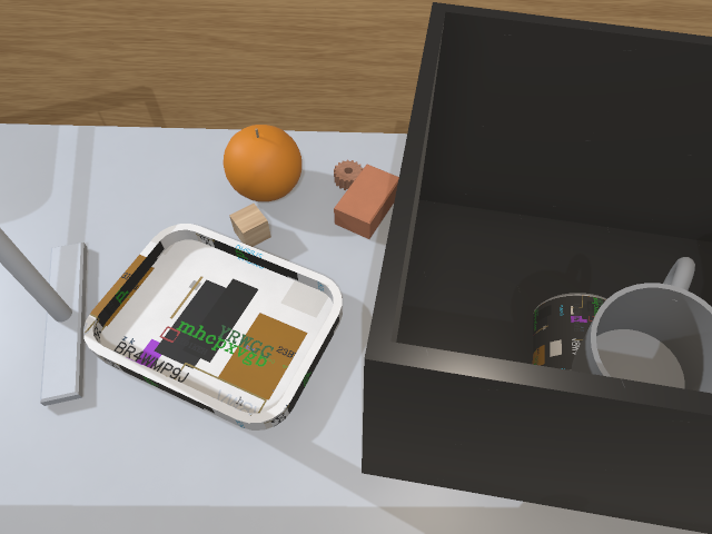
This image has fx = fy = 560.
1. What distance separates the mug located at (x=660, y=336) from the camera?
367 millimetres
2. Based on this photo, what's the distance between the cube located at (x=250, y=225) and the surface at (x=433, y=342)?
209 millimetres
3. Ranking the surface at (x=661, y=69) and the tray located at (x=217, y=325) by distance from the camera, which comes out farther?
The tray located at (x=217, y=325)
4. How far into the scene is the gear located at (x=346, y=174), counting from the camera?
604 millimetres
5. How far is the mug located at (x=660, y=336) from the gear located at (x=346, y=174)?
352 millimetres
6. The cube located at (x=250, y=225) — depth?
549 millimetres
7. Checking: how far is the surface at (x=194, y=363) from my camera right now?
496 millimetres
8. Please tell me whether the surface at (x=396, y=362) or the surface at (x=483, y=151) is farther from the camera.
The surface at (x=483, y=151)
